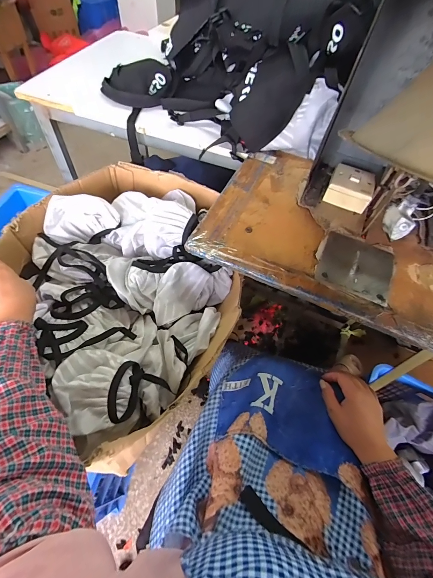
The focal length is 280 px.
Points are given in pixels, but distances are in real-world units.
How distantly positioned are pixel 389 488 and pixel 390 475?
0.017 metres

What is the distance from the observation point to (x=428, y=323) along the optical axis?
1.495 ft

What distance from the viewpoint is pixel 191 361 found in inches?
19.89

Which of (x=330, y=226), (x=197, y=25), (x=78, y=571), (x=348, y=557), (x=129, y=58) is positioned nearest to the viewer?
(x=78, y=571)

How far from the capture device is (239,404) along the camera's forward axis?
482 millimetres

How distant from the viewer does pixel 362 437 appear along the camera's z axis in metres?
0.434

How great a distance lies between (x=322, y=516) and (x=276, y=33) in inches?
35.48

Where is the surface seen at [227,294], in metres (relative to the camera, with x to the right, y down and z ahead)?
(0.023, 0.012, 0.574)

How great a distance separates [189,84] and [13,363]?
3.094 ft

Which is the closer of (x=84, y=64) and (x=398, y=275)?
(x=398, y=275)

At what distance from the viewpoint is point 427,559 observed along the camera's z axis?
33.7 cm

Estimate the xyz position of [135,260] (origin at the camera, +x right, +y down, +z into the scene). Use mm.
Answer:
(-169, -59, 577)

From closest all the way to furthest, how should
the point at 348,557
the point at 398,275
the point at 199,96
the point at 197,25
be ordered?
the point at 348,557 < the point at 398,275 < the point at 197,25 < the point at 199,96

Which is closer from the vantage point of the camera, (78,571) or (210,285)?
(78,571)

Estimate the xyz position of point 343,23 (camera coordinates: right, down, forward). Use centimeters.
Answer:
(25.2, -52.9, 55.5)

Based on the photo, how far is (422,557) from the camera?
342mm

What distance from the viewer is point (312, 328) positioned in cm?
129.9

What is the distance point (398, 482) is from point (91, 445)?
44.0 centimetres

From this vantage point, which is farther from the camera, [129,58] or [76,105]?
[129,58]

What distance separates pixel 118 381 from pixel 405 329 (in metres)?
0.459

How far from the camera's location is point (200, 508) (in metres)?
0.405

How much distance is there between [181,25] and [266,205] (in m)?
0.674

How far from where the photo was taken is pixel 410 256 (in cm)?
53.9
